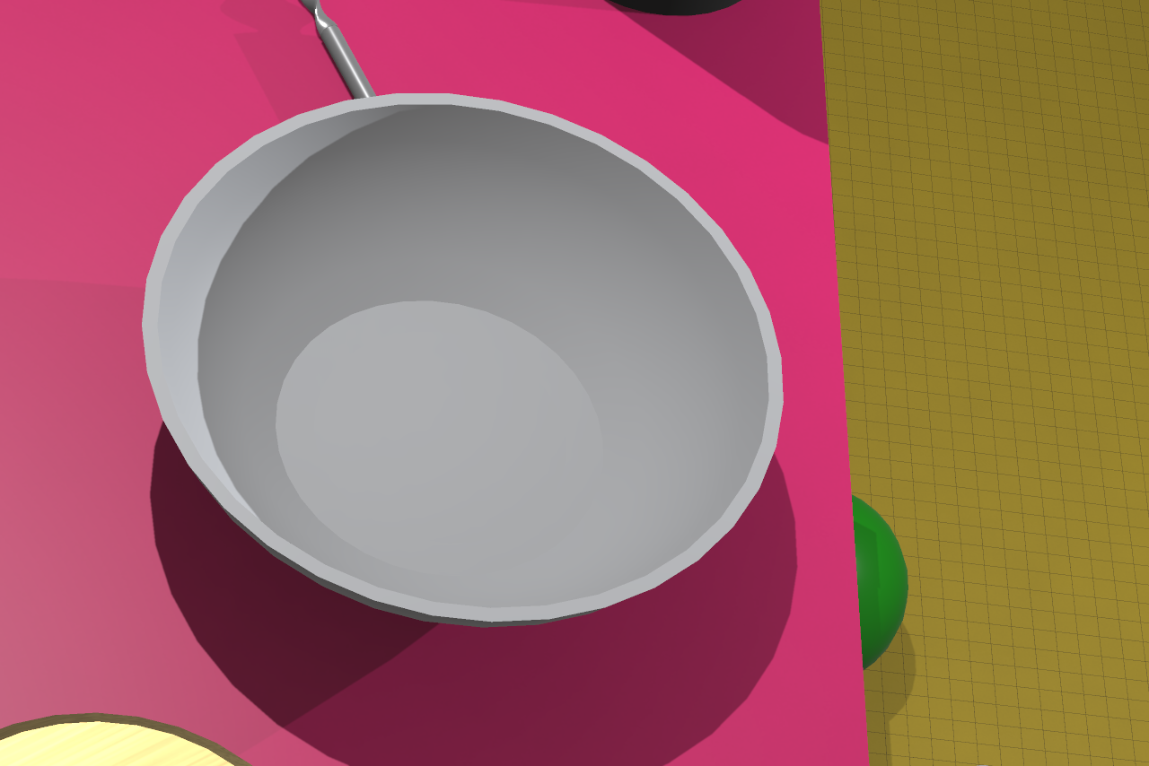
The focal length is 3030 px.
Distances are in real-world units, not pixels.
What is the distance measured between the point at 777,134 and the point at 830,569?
0.386 ft

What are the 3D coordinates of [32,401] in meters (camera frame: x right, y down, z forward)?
(-0.110, 0.004, 0.613)

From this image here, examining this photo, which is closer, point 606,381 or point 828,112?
point 606,381

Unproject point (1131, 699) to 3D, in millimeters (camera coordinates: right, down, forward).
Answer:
(204, 116, 1109)

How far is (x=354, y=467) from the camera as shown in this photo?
0.615 meters

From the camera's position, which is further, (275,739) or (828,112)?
(828,112)

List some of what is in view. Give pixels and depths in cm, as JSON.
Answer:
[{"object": "bowl", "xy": [461, 359], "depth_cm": 63.6}]

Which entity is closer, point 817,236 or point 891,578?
point 817,236

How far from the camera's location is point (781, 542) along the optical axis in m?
0.631

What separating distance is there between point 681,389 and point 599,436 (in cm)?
2.0

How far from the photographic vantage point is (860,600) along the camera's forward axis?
1.032m

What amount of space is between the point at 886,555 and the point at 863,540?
0.011 metres

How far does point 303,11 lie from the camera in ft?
2.261

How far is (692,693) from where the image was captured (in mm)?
605

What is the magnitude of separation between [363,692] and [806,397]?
0.411 ft

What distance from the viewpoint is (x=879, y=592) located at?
1.037 m

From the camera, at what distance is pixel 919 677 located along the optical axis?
3.594 ft

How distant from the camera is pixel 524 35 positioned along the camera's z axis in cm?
69.9
